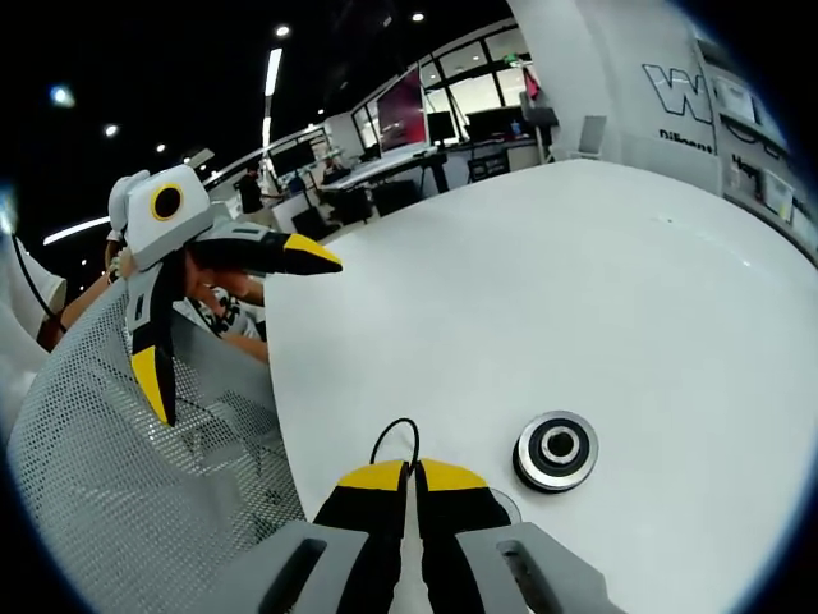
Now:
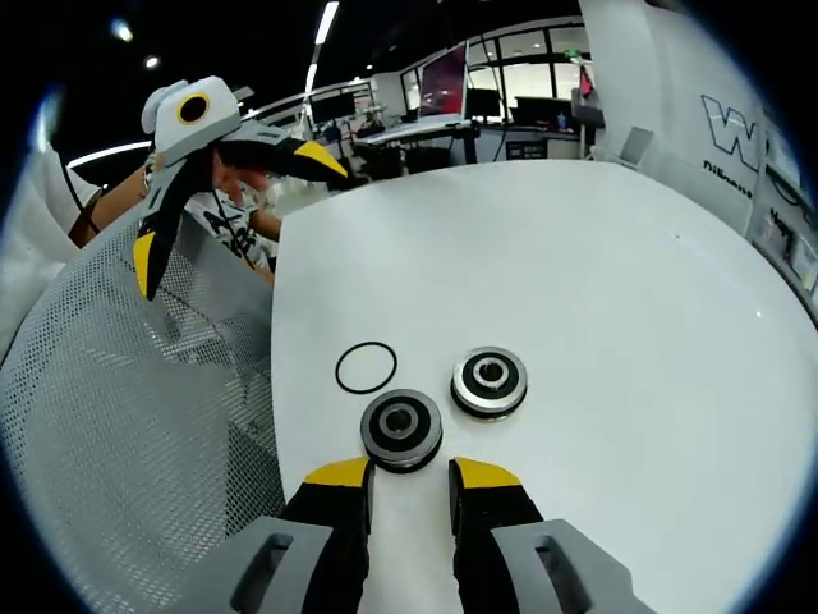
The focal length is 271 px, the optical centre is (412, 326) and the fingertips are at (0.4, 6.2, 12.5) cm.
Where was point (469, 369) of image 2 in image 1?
[536, 444]
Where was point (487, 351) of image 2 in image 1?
[550, 417]
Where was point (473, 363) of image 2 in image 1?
[539, 438]
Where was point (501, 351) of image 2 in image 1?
[565, 414]
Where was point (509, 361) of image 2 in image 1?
[575, 425]
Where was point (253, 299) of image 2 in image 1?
[251, 384]
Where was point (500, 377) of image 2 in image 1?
[571, 449]
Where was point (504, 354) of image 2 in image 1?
[569, 419]
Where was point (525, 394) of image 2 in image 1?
[595, 454]
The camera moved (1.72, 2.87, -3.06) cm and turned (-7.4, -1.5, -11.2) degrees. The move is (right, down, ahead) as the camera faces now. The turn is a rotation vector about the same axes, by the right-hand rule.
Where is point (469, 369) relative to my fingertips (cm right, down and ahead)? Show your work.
Match in image 1: (536, 444)
Lens distortion: too large to triangulate
Depth by eye ≈ 14.9 cm
Right of the camera = (x - centre x) · depth / focal length = (469 - 412) · 14.9 / 271 = 3.1 cm
Down from the camera = (y - centre y) · depth / focal length = (369 - 326) · 14.9 / 271 = 2.4 cm
From the fingertips = (right, down, depth) - fingertips = (3.1, 2.4, 14.9) - (0.4, 6.2, 12.5) = (2.7, -3.8, 2.4) cm
Would closing now pinch that exact spot? no
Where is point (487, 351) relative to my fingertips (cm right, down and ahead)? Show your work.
Match in image 1: (550, 417)
Lens distortion: too large to triangulate
Depth by eye ≈ 15.6 cm
Right of the camera ≈ 4.5 cm
Down from the camera ≈ 1.5 cm
From the fingertips = (right, down, depth) - fingertips = (4.5, 1.5, 15.6) - (0.4, 6.2, 12.5) = (4.1, -4.7, 3.1) cm
Would closing now pinch that exact spot? no
